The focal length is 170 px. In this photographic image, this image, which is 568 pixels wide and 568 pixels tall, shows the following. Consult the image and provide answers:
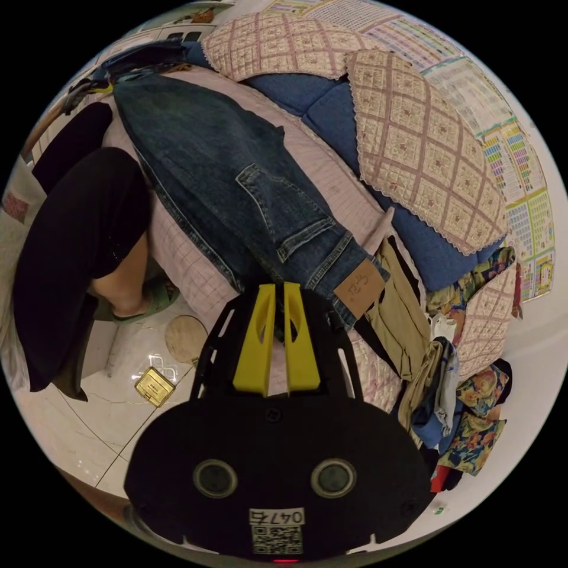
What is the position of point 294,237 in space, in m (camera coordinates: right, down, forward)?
(0.021, -0.116, 0.381)

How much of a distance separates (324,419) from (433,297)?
1.326m

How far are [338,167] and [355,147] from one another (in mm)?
154

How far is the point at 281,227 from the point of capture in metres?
0.372

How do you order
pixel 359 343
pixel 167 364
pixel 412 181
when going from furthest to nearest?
pixel 167 364
pixel 412 181
pixel 359 343

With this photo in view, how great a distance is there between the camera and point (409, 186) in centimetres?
58.0

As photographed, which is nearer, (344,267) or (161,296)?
(344,267)

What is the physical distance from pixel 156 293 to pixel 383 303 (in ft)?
3.284

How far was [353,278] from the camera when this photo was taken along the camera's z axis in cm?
39.6

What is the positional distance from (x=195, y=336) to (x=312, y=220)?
0.924m

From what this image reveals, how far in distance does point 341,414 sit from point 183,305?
1.103m

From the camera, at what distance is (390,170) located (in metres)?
0.581

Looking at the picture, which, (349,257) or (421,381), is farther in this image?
(421,381)

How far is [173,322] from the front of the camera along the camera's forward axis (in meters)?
0.859

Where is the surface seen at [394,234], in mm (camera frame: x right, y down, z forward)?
(617, -292, 789)

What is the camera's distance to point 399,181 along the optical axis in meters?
0.592

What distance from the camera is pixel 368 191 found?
0.745 meters

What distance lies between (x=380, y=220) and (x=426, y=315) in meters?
0.616

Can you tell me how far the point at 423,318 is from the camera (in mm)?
627

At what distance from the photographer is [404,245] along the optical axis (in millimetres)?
824

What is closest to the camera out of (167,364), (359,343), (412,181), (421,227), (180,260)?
(180,260)

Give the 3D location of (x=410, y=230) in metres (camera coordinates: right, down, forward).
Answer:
(0.676, -0.301, 0.713)

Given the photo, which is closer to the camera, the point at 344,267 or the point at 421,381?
the point at 344,267
